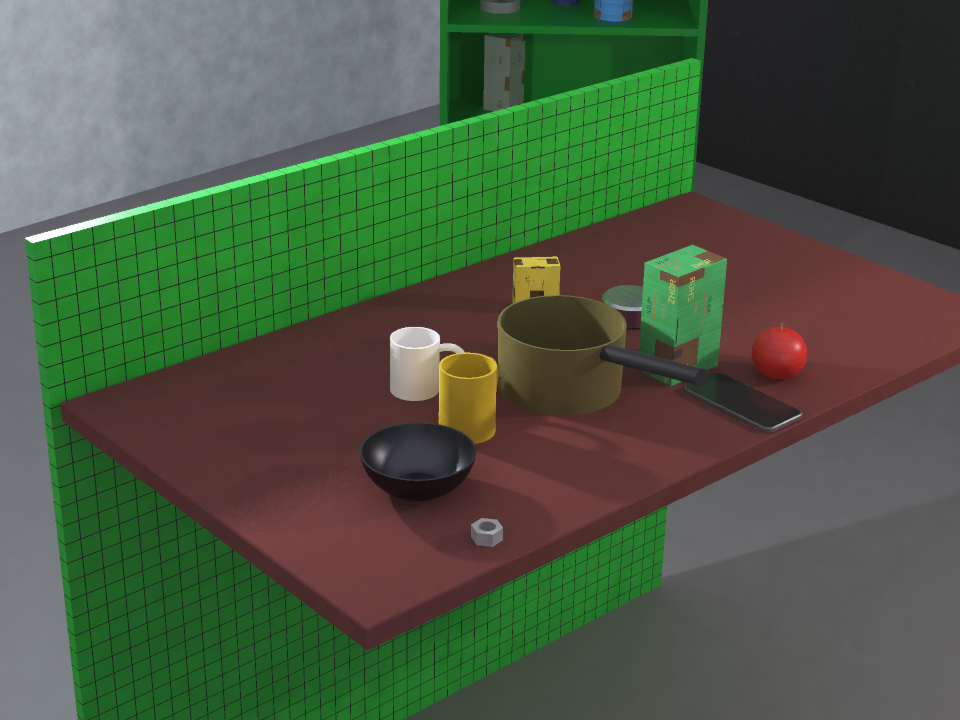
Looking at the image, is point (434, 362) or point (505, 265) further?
point (505, 265)

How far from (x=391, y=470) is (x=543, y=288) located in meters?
0.51

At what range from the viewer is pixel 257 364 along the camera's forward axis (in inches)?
94.11

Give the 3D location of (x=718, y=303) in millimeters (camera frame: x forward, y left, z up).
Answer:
(2357, -322, 76)

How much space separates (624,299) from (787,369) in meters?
0.28

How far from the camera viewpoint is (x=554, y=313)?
2389 mm

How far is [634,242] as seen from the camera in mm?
2792

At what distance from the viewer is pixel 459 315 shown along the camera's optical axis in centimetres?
254.0

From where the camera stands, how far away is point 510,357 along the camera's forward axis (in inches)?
89.54

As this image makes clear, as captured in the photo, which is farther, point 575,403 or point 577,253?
point 577,253

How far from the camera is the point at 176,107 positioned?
515.9cm

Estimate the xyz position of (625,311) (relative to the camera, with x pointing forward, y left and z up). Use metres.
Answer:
(2.492, -0.207, 0.069)

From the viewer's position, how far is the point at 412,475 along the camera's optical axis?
2.12 m

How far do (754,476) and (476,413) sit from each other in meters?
1.69

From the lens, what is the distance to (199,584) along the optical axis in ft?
8.46

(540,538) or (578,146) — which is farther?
(578,146)

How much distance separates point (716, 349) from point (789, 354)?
0.11m

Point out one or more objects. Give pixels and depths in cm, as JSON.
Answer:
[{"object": "nut", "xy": [486, 532], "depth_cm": 198.9}, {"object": "phone", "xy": [744, 403], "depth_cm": 229.5}]
